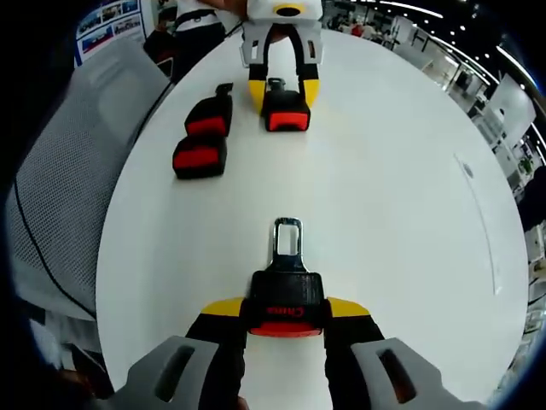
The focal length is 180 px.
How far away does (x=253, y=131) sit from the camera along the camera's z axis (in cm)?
20.7

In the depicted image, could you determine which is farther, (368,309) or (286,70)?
(286,70)

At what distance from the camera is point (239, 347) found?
6.4cm

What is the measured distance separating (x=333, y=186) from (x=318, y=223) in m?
0.045

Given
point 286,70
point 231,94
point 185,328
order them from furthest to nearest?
1. point 286,70
2. point 231,94
3. point 185,328

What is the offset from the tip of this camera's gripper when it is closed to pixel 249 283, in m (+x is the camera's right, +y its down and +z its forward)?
(-0.027, -0.004, 0.012)

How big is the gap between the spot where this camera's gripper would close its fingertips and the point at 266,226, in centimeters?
6.0

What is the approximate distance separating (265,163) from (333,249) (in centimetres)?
11.0

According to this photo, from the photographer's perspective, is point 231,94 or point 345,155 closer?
point 345,155

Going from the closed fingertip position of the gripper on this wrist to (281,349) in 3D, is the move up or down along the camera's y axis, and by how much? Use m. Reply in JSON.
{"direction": "down", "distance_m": 0.049}

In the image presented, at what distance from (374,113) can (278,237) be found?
270 millimetres

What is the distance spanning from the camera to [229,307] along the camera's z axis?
8.7 cm

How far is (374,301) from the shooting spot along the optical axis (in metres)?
0.132

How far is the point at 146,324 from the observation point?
0.112 m

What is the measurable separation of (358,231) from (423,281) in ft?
0.328

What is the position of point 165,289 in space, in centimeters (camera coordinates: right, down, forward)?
(-10.1, 6.9, 12.9)

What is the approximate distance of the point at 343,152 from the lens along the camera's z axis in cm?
19.9

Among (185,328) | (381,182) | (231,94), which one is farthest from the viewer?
(231,94)

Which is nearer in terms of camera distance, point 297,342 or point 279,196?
point 297,342

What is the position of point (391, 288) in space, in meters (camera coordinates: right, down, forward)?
(0.107, 0.072, 0.137)

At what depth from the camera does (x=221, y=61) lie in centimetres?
33.1

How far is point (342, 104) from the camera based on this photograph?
24.7 cm

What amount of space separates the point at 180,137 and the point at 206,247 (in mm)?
156

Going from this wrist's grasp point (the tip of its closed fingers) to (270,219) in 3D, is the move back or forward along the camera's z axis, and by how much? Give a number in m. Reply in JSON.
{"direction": "forward", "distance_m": 0.035}

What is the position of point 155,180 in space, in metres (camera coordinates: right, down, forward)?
(-0.143, -0.036, 0.174)

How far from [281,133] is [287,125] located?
15mm

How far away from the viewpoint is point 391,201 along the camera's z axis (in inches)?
6.88
